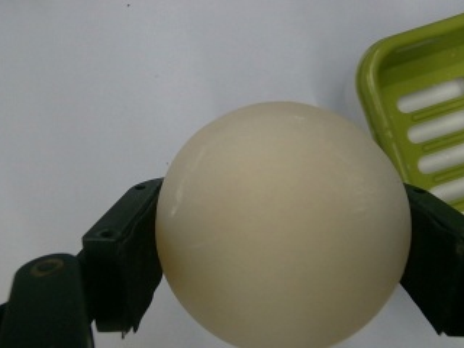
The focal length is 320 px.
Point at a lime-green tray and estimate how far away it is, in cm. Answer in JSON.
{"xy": [454, 79], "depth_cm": 17.1}
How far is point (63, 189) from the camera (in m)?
0.18
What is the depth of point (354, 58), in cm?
18.0
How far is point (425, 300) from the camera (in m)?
0.07
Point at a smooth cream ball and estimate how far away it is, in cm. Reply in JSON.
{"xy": [283, 213], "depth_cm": 7.1}
